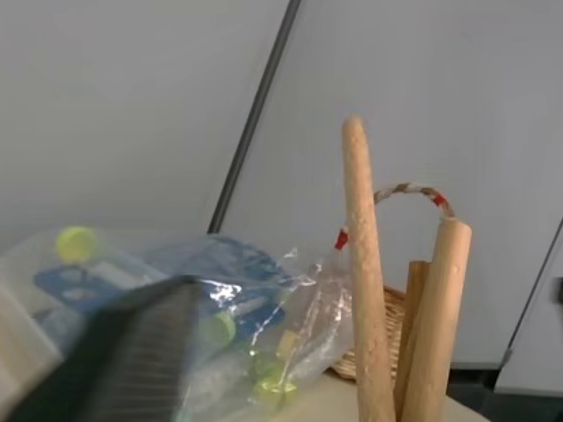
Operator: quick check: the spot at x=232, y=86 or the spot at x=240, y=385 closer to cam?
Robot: the spot at x=240, y=385
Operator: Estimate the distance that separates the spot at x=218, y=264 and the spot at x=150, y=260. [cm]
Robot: 6.9 cm
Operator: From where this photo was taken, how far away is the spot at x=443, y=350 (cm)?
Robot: 12.4 cm
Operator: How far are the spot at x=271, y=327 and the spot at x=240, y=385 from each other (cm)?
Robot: 7.5 cm
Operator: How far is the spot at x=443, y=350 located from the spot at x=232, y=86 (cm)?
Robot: 84.1 cm
